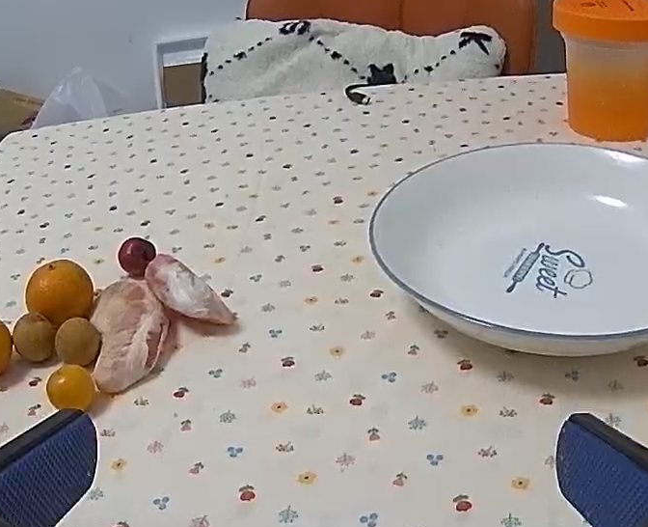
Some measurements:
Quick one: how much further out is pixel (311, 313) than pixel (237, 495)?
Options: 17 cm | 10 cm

10 cm

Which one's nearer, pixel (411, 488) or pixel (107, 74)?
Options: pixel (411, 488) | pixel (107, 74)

pixel (411, 488)

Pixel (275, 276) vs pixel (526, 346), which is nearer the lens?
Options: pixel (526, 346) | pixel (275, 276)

pixel (526, 346)

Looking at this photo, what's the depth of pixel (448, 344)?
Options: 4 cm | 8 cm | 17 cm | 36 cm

36 cm

